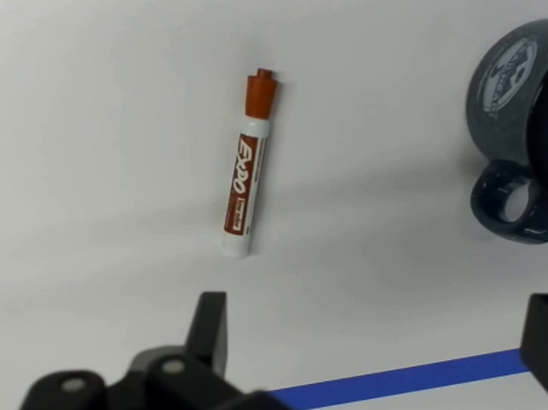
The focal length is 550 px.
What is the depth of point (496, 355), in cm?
42.6
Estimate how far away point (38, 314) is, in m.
0.385
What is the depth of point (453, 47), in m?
0.340
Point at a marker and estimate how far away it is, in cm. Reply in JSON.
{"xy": [261, 84], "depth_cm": 33.1}
